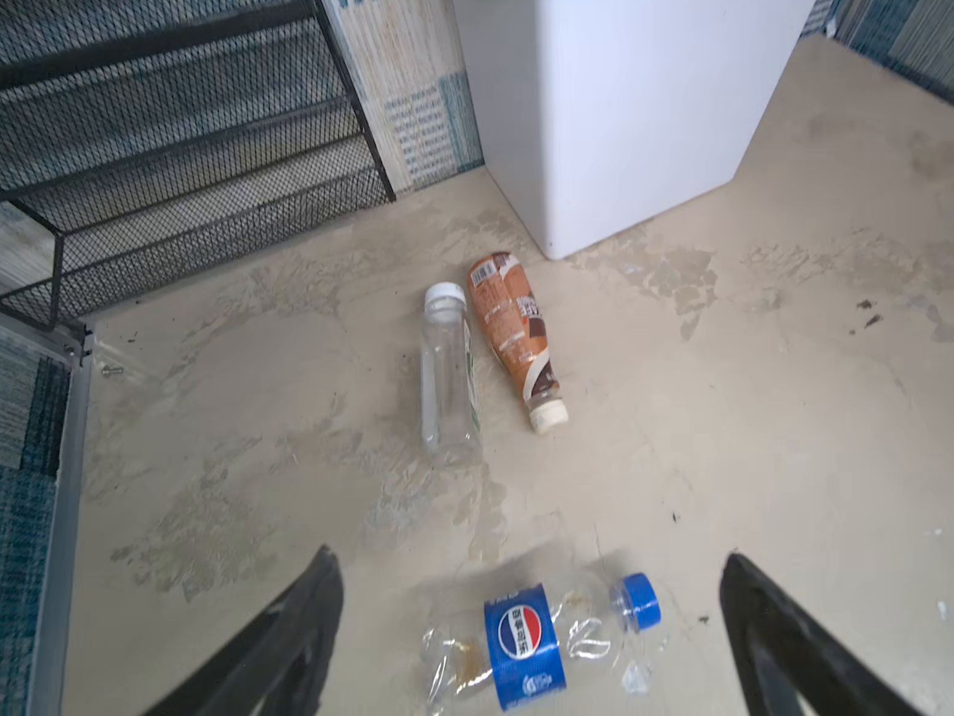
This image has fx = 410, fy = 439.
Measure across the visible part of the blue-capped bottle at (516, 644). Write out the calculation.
Real size ≈ 16.8 cm
Edges: (423, 658), (658, 623)
Size in pixels = √((658 - 423)² + (658 - 623)²) = 238 px
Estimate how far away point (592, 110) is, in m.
0.331
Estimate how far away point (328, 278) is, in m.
0.475
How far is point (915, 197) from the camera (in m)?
0.484
